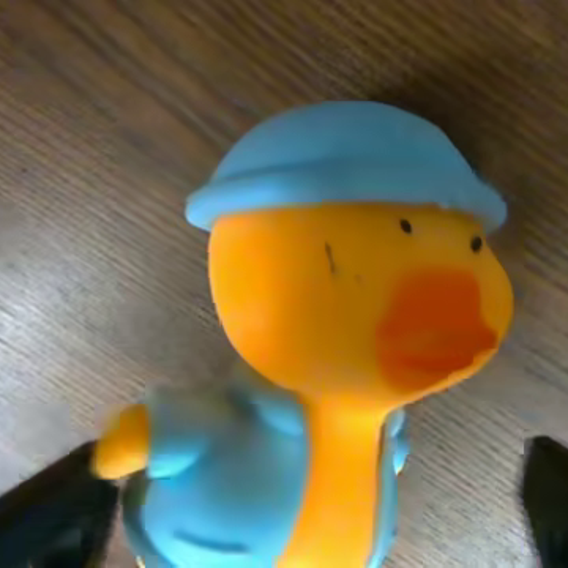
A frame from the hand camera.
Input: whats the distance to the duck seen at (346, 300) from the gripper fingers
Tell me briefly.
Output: Around 1.6 inches to the duck seen at (346, 300).
